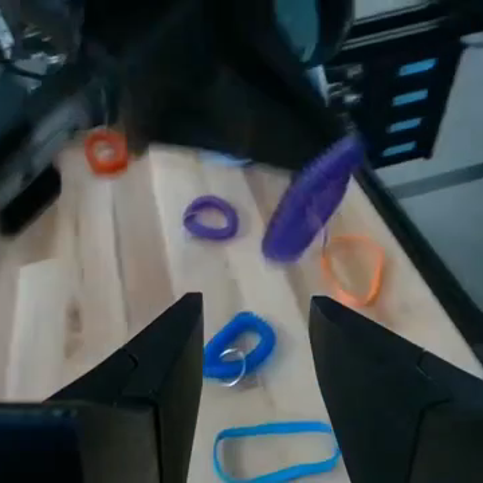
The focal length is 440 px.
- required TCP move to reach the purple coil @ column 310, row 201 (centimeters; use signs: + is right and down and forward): (+1.8, -2.3, +3.1)
